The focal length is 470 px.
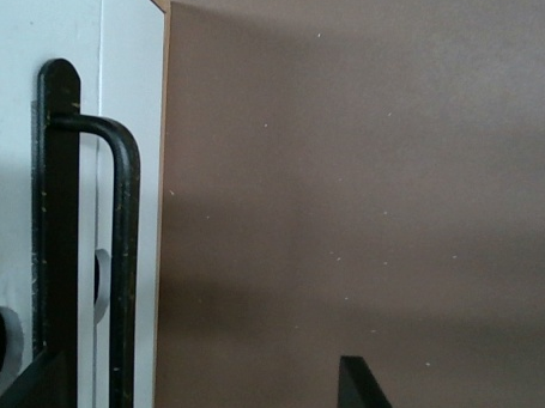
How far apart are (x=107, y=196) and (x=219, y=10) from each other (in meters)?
0.17

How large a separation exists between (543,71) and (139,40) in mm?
256

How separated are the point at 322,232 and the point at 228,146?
3.60 inches

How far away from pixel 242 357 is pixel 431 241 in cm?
16.2

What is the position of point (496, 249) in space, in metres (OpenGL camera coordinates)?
(0.152, -0.031, -0.329)

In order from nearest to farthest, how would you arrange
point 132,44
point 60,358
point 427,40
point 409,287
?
1. point 60,358
2. point 132,44
3. point 427,40
4. point 409,287

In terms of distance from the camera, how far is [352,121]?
1.063 feet

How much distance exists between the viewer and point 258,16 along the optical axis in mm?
319

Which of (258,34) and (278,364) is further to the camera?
(278,364)

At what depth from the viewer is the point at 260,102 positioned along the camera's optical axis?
0.33 meters

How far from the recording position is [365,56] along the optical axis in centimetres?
31.8

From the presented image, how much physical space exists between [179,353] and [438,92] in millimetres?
267

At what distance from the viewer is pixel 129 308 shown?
18.9cm

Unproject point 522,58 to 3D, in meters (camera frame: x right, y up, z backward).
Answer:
(0.160, 0.094, -0.312)

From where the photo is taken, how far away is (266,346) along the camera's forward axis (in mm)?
350

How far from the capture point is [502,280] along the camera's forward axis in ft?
1.09

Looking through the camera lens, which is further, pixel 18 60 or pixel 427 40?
pixel 427 40

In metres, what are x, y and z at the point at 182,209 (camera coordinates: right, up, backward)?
(-0.067, -0.004, -0.341)

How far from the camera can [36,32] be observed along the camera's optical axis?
0.539ft

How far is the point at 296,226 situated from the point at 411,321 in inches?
4.18

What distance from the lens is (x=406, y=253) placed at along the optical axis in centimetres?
33.3

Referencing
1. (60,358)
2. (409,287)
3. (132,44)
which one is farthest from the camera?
(409,287)

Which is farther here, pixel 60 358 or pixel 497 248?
pixel 497 248
